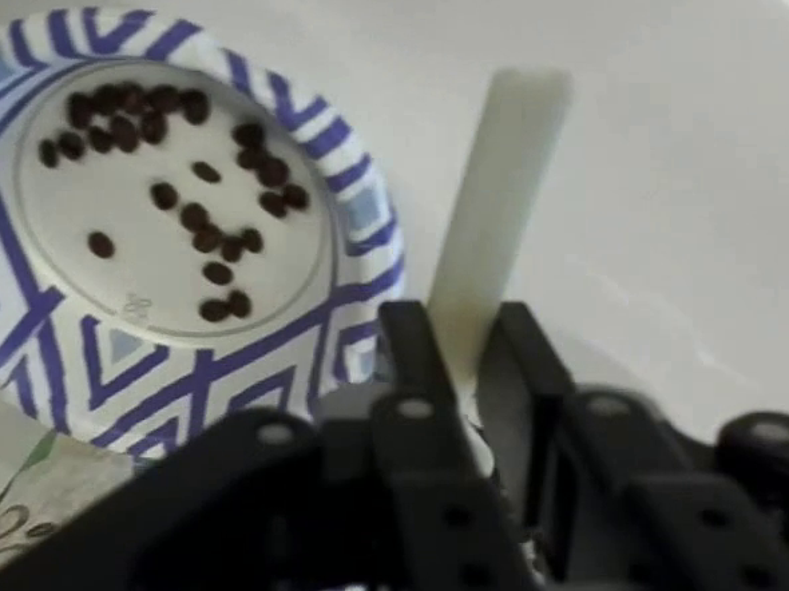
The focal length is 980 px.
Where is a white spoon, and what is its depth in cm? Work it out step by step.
Position in the image: (498, 198)
Endpoints: (450, 216), (522, 240)
Apparent span = sqrt((522 - 450)**2 + (240 - 216)**2) = 76 px
Real span ~ 1.2 cm
Distance from the camera = focal length * real span / apparent span = 980 * 1.2 / 76 = 15.5 cm
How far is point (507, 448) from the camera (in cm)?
15.1
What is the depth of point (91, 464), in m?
0.319
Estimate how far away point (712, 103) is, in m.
0.257
